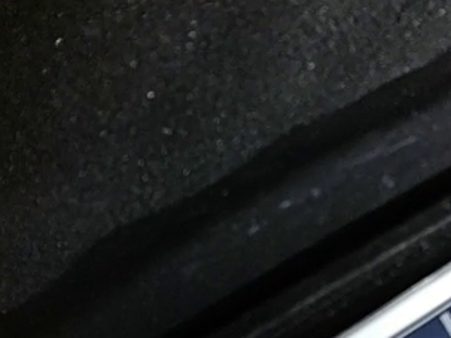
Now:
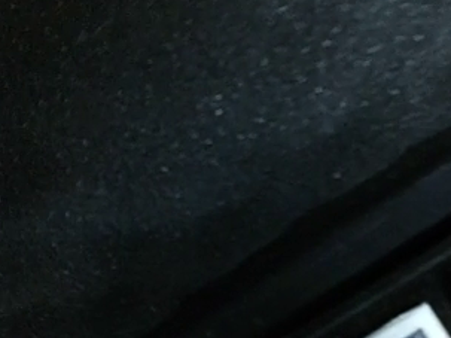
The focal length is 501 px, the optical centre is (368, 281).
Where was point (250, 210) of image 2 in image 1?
[416, 5]
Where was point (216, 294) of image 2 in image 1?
[323, 135]
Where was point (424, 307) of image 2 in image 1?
out of view
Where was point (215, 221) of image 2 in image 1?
out of view
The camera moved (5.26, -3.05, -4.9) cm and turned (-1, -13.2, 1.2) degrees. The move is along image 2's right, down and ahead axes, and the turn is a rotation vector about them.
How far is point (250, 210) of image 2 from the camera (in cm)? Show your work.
Match in image 1: (416, 5)
Lens distortion: too large to triangulate
Depth by eye ≈ 11.9 cm
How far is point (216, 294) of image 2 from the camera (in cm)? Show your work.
Match in image 1: (323, 135)
Lens distortion: small
With the camera's turn undone = (323, 135) rotated by (1, 13.2, -1.2) degrees = (436, 124)
Shift in x = 436 − 216 = 220 px
Pixels from centre = 436 − 368 = 68 px
Depth = (focal length × move right − pixels from centre × move ahead) / shift = (501 × 5.26 − 68 × (-4.9)) / 220 = (2635.26 − (-333.2)) / 220 = 2968.46 / 220 = 13.5 cm
